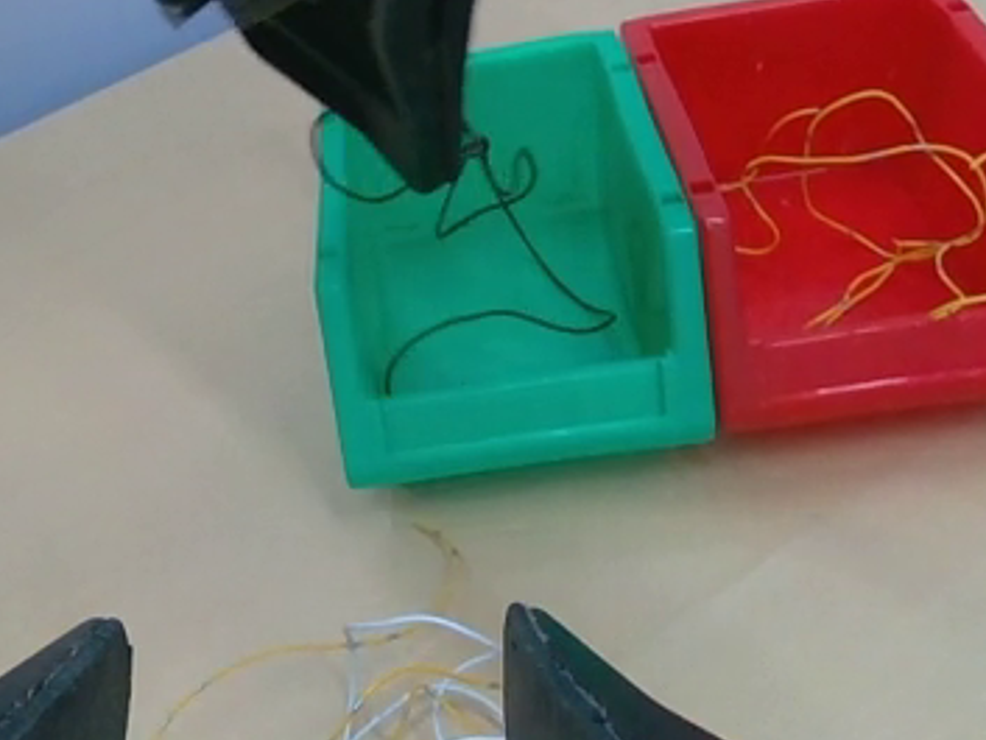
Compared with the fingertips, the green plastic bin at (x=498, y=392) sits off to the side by 5.3cm to the right.
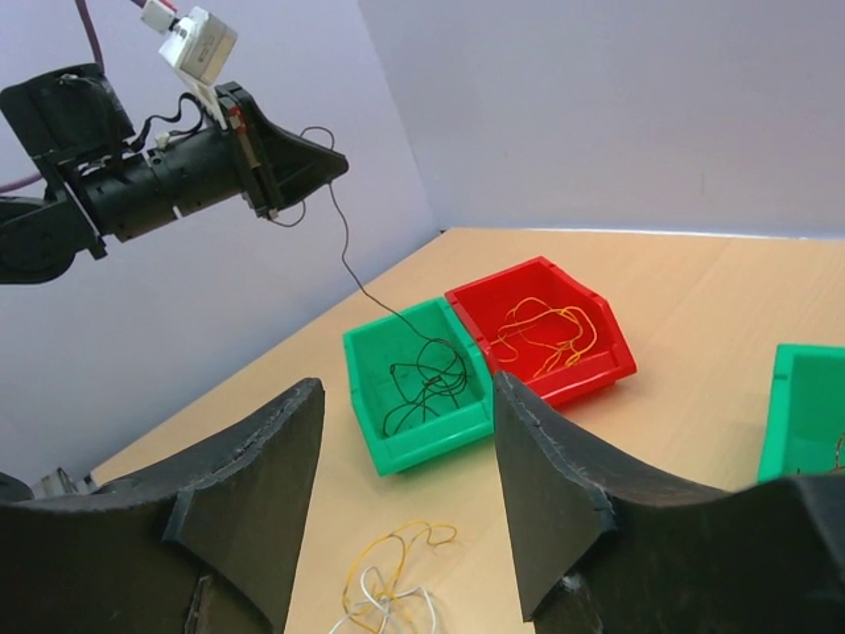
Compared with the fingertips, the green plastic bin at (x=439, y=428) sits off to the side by 1.8cm to the right.
